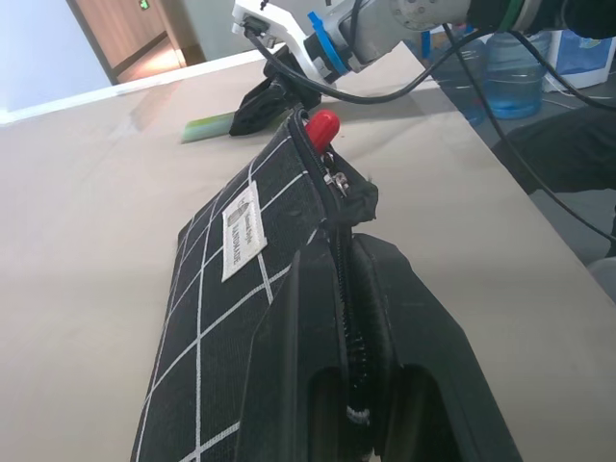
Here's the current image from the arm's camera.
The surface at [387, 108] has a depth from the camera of 36.9 centimetres.
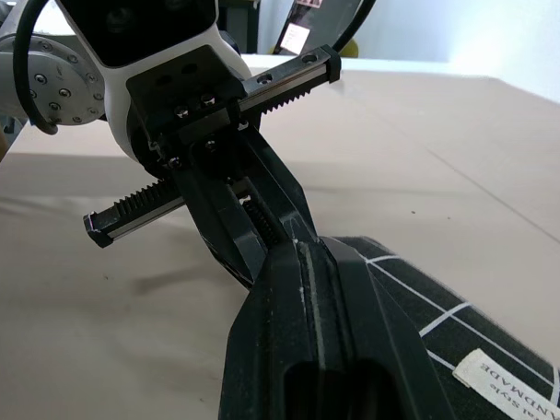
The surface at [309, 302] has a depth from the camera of 6.4 centimetres.
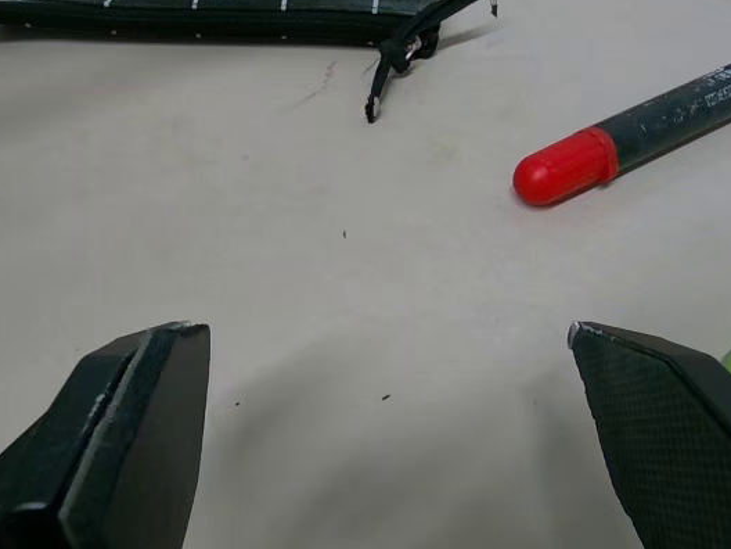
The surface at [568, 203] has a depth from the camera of 17.2 centimetres.
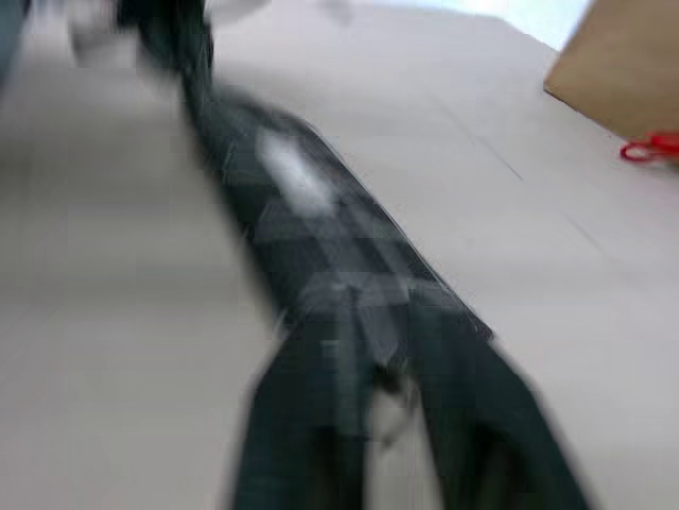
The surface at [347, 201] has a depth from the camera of 23.2 centimetres.
